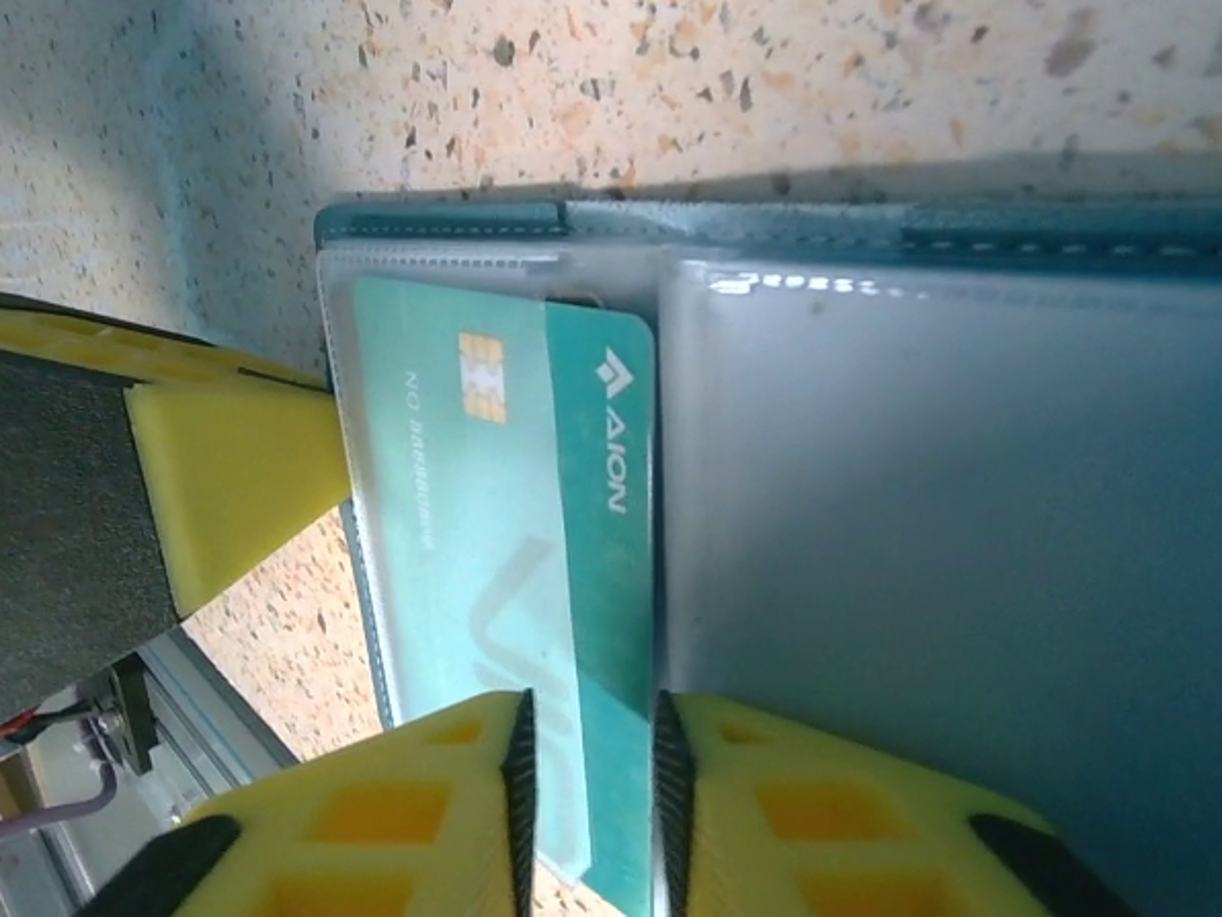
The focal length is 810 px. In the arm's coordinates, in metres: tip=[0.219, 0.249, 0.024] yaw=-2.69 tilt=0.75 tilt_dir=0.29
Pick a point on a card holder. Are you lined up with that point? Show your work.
Card holder: at (911, 526)
Where the gripper would land if lowered straight down: (635, 701)
Error right in the image ≈ 0.030 m
Error up in the image ≈ 0.033 m
Image right, in the arm's axes = (cos(yaw), sin(yaw)) = (cos(-2.69), sin(-2.69)) = (-0.900, -0.436)
Image up, in the arm's axes = (-sin(yaw), cos(yaw)) = (0.436, -0.900)
Move = error right × image right + error up × image up = 0.030 × (-0.900, -0.436) + 0.033 × (0.436, -0.900) = (-0.013, -0.043) m
New position = tip + move = (0.219, 0.249) + (-0.013, -0.043) = (0.206, 0.206) m
Distance to move = √((-0.013)² + (-0.043)²) = 0.045 m
Lined up (within 0.02 m)? 0.045 ≥ 0.02, so no
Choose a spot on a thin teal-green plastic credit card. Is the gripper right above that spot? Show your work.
Thin teal-green plastic credit card: at (480, 589)
Where the gripper would land if lowered straight down: (635, 701)
Error right in the image ≈ -0.028 m
Error up in the image ≈ 0.004 m
Image right, in the arm's axes = (cos(yaw), sin(yaw)) = (cos(-2.69), sin(-2.69)) = (-0.900, -0.436)
Image up, in the arm's axes = (-sin(yaw), cos(yaw)) = (0.436, -0.900)
Move = error right × image right + error up × image up = -0.028 × (-0.900, -0.436) + 0.004 × (0.436, -0.900) = (0.027, 0.009) m
New position = tip + move = (0.219, 0.249) + (0.027, 0.009) = (0.246, 0.258) m
Distance to move = √(0.027² + 0.009²) = 0.028 m
Lined up (within 0.02 m)? 0.028 ≥ 0.02, so no
